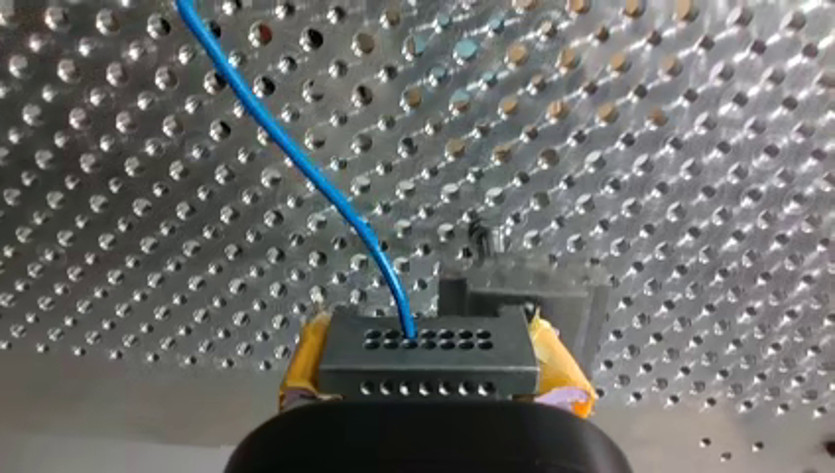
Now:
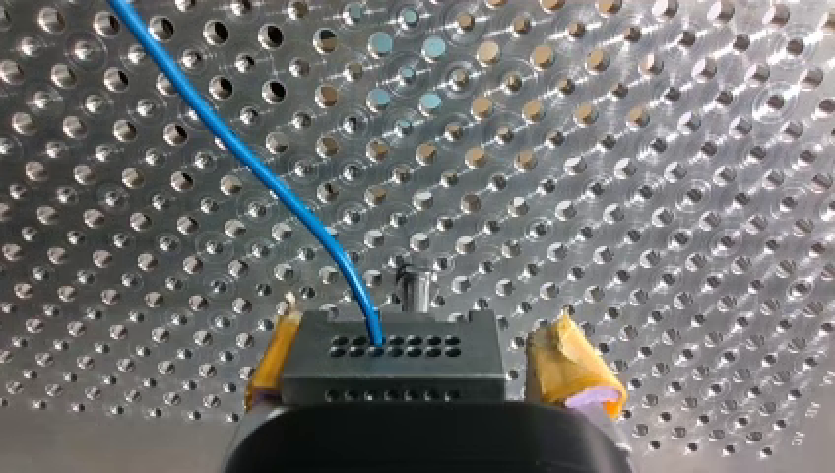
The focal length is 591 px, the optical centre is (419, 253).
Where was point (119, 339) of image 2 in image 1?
[155, 288]
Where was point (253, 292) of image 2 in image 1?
[285, 242]
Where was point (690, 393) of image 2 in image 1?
[711, 347]
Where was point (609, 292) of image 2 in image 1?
[636, 246]
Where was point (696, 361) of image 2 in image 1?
[717, 315]
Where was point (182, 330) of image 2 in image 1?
[216, 278]
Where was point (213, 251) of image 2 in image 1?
[249, 200]
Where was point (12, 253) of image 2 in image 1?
[52, 199]
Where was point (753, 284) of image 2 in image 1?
[778, 239]
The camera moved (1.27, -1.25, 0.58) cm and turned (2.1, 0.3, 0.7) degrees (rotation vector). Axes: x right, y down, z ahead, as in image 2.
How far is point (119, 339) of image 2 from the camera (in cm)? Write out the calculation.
Match in image 1: (155, 288)
Lens distortion: small
Corrected for the turn = (155, 288) rotated by (-2.1, -0.3, -0.7) degrees = (151, 313)
Shift in x = 151 - 119 = 32 px
Pixels from centre = 151 - 419 = -268 px
Depth = (focal length * move right - pixels from centre * move ahead) / shift = (591 * 1.27 - (-268) * 0.58) / 32 = (750.57 - (-155.44)) / 32 = 906.01 / 32 = 28.3 cm
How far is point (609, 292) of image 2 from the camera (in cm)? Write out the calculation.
Match in image 1: (636, 246)
Lens distortion: small
Corrected for the turn = (636, 246) rotated by (-2.1, -0.3, -0.7) degrees = (633, 265)
Shift in y = 265 - 292 = -27 px
Pixels from centre = 265 - 253 = 12 px
Depth = (focal length * move down - pixels from centre * move ahead) / shift = (591 * (-1.25) - 12 * 0.58) / (-27) = (-738.75 - 6.96) / (-27) = -745.71 / (-27) = 27.6 cm
